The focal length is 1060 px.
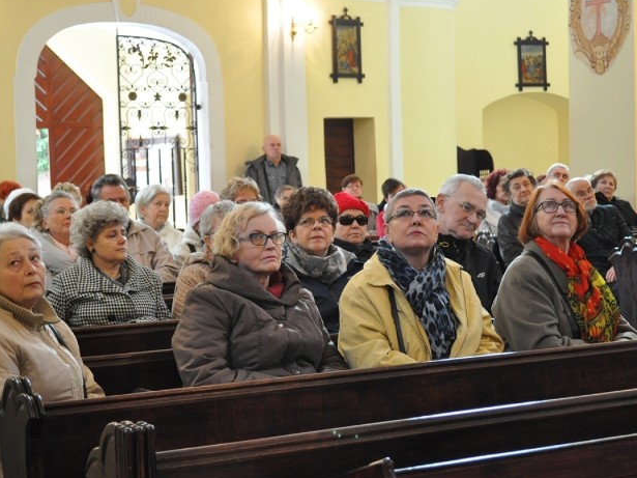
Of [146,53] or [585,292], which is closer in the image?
[585,292]

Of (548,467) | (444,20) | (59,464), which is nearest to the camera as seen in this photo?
(548,467)

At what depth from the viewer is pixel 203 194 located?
722cm

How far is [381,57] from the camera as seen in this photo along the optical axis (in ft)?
45.3

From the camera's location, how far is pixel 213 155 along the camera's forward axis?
1287cm

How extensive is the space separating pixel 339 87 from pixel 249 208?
980cm

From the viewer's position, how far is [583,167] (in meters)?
10.6

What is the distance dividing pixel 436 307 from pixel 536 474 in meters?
1.66

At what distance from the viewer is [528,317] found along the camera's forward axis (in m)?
4.05

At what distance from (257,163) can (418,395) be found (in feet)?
31.6

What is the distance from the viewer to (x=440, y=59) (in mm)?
14555

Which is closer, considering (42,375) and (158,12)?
(42,375)

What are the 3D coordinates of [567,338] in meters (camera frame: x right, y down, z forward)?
(0.94, 0.38, 4.03)

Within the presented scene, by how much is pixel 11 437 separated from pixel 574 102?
8695mm

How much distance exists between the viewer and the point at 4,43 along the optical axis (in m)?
11.7

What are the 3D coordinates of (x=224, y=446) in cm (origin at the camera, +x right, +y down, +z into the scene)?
(-20, 45, 230)

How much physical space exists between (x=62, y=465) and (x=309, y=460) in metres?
0.83

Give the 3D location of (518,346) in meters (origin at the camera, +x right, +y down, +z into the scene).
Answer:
(0.77, 0.41, 4.08)

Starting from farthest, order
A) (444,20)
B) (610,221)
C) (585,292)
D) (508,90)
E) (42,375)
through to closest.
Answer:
(508,90), (444,20), (610,221), (585,292), (42,375)

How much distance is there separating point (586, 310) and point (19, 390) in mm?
2262

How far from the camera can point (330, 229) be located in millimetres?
4777

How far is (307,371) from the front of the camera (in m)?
3.84

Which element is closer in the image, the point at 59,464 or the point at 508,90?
the point at 59,464
